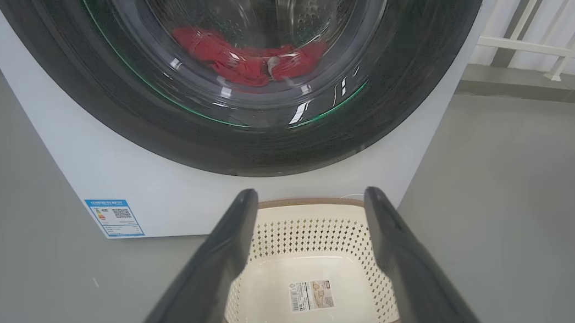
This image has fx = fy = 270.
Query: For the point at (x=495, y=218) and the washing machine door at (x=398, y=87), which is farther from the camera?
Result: The point at (x=495, y=218).
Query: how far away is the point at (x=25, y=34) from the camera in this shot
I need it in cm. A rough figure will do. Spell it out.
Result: Twenty-six centimetres.
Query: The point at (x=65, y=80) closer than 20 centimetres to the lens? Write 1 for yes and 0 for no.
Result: 0
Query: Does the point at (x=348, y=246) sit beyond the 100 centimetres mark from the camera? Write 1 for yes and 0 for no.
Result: 0
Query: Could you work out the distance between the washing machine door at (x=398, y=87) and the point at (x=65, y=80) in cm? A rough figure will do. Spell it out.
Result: Thirty-nine centimetres.
